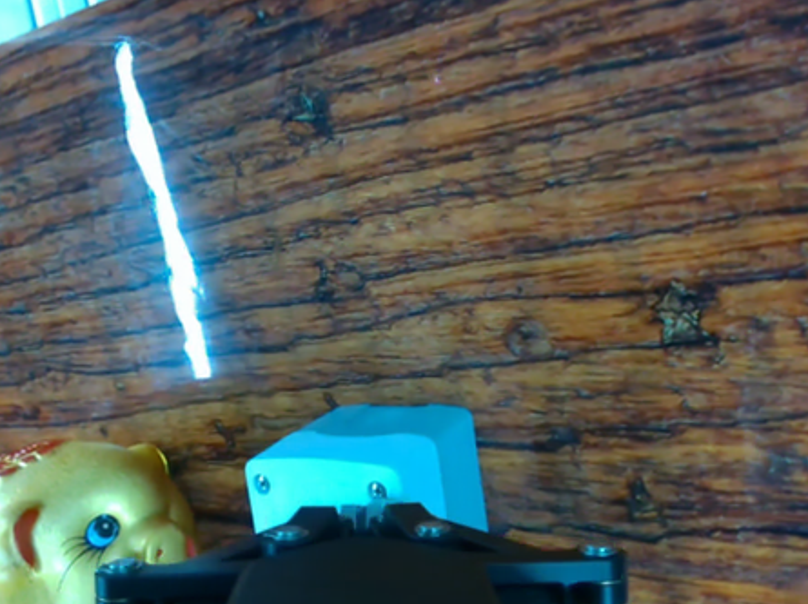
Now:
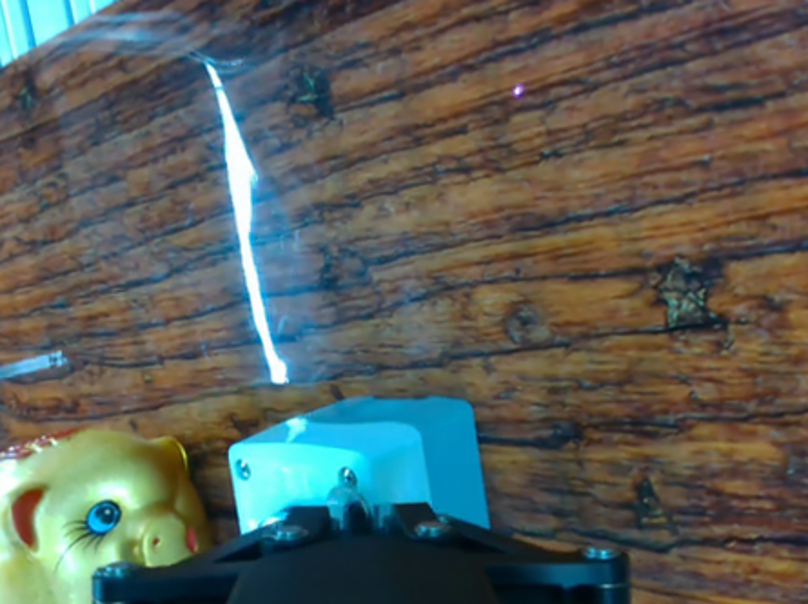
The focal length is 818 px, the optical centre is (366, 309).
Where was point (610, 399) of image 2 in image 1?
[607, 407]
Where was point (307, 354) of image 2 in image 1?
[300, 363]
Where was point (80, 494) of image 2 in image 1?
[77, 510]
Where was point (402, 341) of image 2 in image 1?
[400, 353]
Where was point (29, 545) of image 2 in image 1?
[31, 564]
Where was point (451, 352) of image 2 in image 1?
[450, 363]
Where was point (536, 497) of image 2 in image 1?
[533, 496]
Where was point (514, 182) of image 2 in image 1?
[518, 207]
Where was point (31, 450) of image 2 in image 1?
[15, 466]
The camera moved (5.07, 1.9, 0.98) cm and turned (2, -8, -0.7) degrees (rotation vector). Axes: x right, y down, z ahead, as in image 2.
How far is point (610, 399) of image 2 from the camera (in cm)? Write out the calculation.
In image 1: (607, 407)
Lens distortion: small
With the camera's turn undone = (607, 407) rotated by (-2, 8, 0.7) degrees = (737, 446)
Parallax in x = 737 - 610 = 127 px
Pixels from centre = 737 - 366 = 371 px
Depth = (focal length * move right - pixels from centre * move ahead) / parallax = (818 * 5.07 - 371 * 0.98) / 127 = (4147.26 - 363.58) / 127 = 3783.68 / 127 = 29.8 cm
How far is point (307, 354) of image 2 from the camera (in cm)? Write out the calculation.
In image 1: (300, 363)
Lens distortion: small
With the camera's turn undone = (300, 363) rotated by (-2, 8, 0.7) degrees = (414, 392)
Parallax in x = 414 - 307 = 107 px
Pixels from centre = 414 - 366 = 48 px
Depth = (focal length * move right - pixels from centre * move ahead) / parallax = (818 * 5.07 - 48 * 0.98) / 107 = (4147.26 - 47.04) / 107 = 4100.22 / 107 = 38.3 cm
